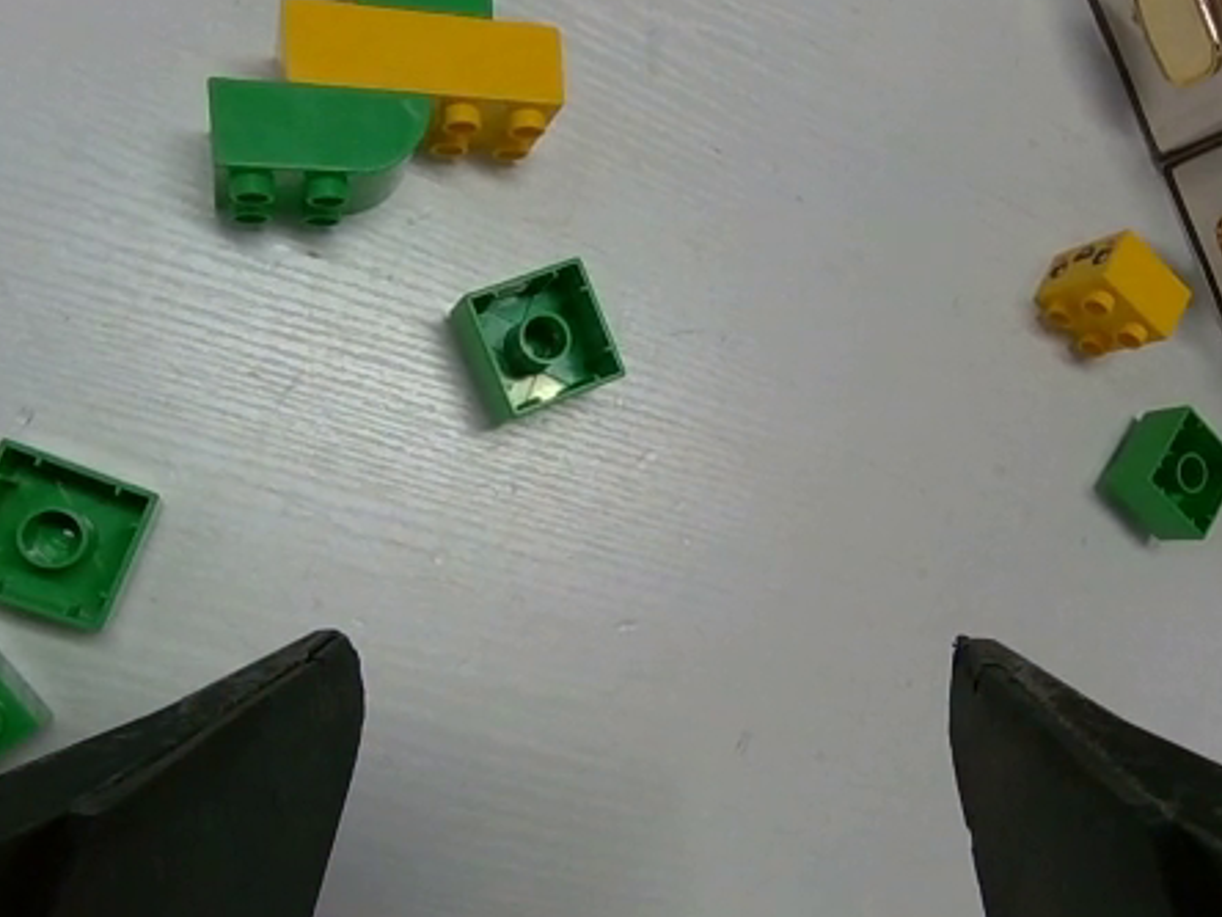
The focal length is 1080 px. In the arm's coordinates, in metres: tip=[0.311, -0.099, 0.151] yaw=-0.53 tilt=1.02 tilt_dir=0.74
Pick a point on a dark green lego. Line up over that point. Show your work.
Dark green lego: at (53, 530)
Spot straight below the gripper: (435, 639)
Gap right in the picture: about -0.085 m
Gap up in the picture: about 0.023 m
Picture right, in the arm's axes = (cos(yaw), sin(yaw)) = (cos(-0.53), sin(-0.53)) = (0.863, -0.506)
Picture up, in the arm's axes = (-sin(yaw), cos(yaw)) = (0.506, 0.863)
Move = gap right * picture right + gap up * picture up = -0.085 * (0.863, -0.506) + 0.023 * (0.506, 0.863) = (-0.062, 0.063) m
Target = tip + move = (0.311, -0.099) + (-0.062, 0.063) = (0.249, -0.036) m
Length of the move = sqrt((-0.062)^2 + 0.063^2) = 0.088 m
Lined up before the move (within 0.02 m)? 0.088 >= 0.02, so no
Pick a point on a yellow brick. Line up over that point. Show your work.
Yellow brick: at (494, 72)
Spot straight below the gripper: (435, 639)
Gap right in the picture: about 0.002 m
Gap up in the picture: about 0.132 m
Picture right, in the arm's axes = (cos(yaw), sin(yaw)) = (cos(-0.53), sin(-0.53)) = (0.863, -0.506)
Picture up, in the arm's axes = (-sin(yaw), cos(yaw)) = (0.506, 0.863)
Move = gap right * picture right + gap up * picture up = 0.002 * (0.863, -0.506) + 0.132 * (0.506, 0.863) = (0.069, 0.113) m
Target = tip + move = (0.311, -0.099) + (0.069, 0.113) = (0.380, 0.014) m
Length of the move = sqrt(0.069^2 + 0.113^2) = 0.132 m
Lined up before the move (within 0.02 m)? 0.132 >= 0.02, so no
